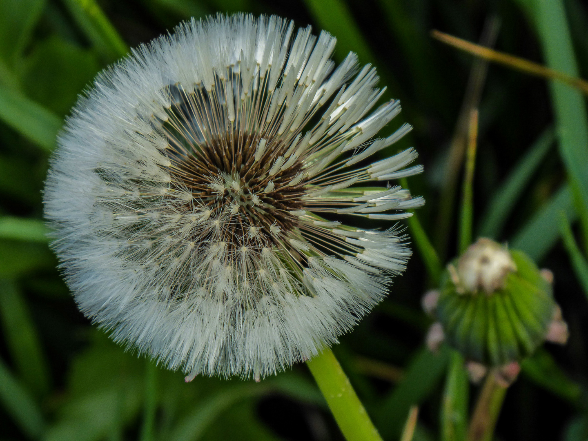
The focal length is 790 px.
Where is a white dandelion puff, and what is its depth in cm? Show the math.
Pixel: (230, 196)
Edges: (103, 326), (356, 58)
Span in pixels = √((356 - 103)² + (326 - 58)²) = 369 px
Physical span ≈ 4.4 cm
Depth = focal length · physical span / span in pixels = 790 · 4.4 / 369 = 9.4 cm
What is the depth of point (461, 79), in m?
0.14
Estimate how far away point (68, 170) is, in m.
0.09
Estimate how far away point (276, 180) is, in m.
0.10
